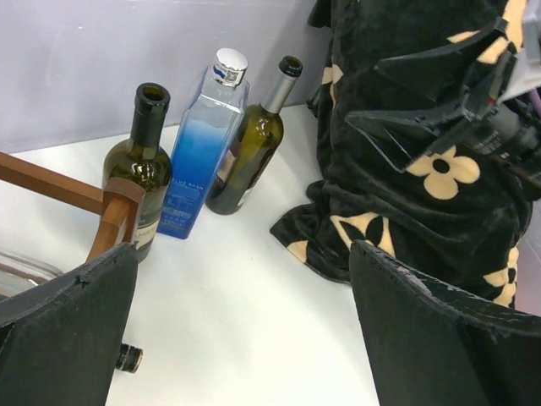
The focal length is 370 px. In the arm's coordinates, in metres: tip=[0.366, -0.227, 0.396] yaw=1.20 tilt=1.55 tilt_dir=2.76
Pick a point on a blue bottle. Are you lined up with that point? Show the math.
Blue bottle: pixel (212, 117)
Where the gripper would land if lowered straight down: below the image
Error right in the image ≈ 0.008 m
Error up in the image ≈ 0.233 m
Image right, in the arm's axes = (cos(yaw), sin(yaw)) = (cos(1.20), sin(1.20)) = (0.362, 0.932)
Image up, in the arm's axes = (-sin(yaw), cos(yaw)) = (-0.932, 0.362)
Move = error right × image right + error up × image up = 0.008 × (0.362, 0.932) + 0.233 × (-0.932, 0.362) = (-0.214, 0.092) m
Target = tip + move = (0.366, -0.227) + (-0.214, 0.092) = (0.152, -0.135) m
Distance to move = √((-0.214)² + 0.092²) = 0.233 m
Lined up (within 0.02 m)? 0.233 ≥ 0.02, so no
